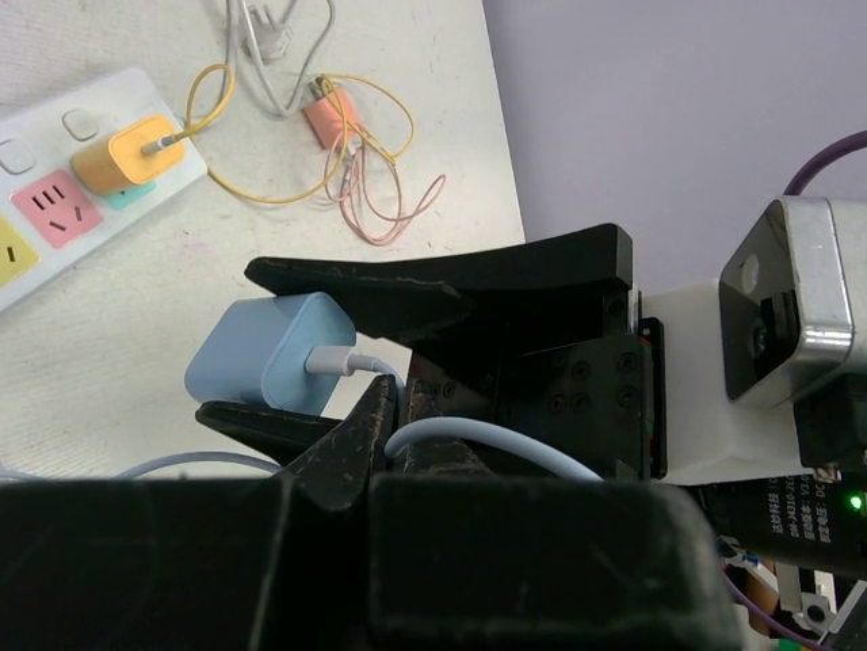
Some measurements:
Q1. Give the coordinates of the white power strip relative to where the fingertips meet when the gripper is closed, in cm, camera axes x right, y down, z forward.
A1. (-19.6, -7.6, 13.9)

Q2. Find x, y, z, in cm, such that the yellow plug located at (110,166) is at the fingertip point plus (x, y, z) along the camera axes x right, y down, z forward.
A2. (-16.1, -10.4, 13.0)

